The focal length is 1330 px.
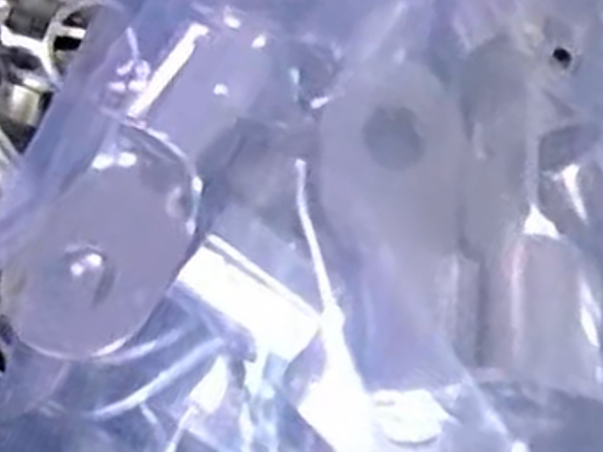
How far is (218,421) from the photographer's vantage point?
195 millimetres

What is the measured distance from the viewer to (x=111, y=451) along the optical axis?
19.1 centimetres

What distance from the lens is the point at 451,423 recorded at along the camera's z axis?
18.4cm

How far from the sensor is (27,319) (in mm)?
189

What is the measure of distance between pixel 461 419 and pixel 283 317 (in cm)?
2.9

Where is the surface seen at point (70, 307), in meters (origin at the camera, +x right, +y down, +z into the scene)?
(-0.033, 0.012, 0.190)

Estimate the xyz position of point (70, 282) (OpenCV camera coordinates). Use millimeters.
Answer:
(-33, 8, 191)

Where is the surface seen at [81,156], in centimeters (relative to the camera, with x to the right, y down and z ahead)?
(-3.3, -1.0, 19.9)

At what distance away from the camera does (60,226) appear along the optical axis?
0.640 feet

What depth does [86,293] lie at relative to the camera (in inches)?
7.50

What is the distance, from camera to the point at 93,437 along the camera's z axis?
0.628 feet

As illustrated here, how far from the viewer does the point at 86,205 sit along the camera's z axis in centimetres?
19.6

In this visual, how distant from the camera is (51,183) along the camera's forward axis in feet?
0.654

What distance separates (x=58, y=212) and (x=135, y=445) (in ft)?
0.118
